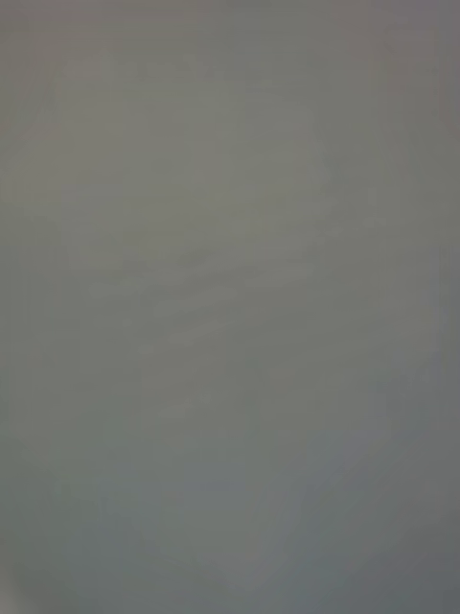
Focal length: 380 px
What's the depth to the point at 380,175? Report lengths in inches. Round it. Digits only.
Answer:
3
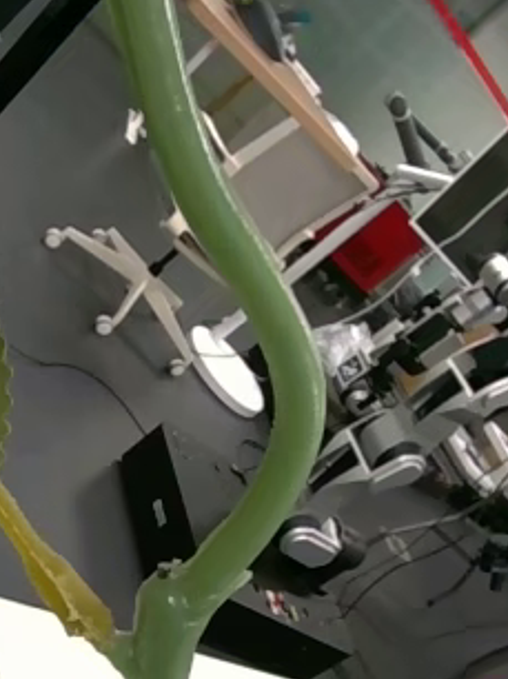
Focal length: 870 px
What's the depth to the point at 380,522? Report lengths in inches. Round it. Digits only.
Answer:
153
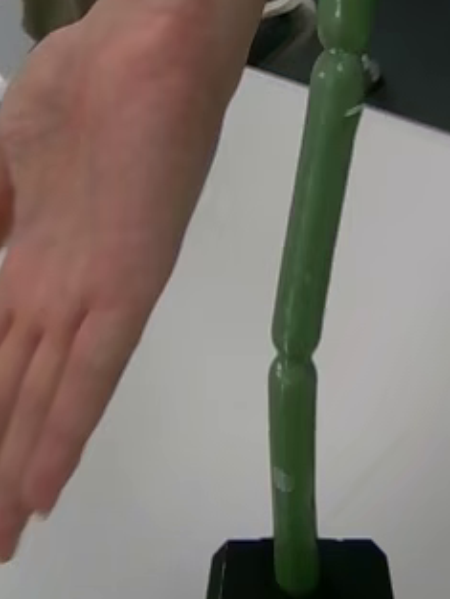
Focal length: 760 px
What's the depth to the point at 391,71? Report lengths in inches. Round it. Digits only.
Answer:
74
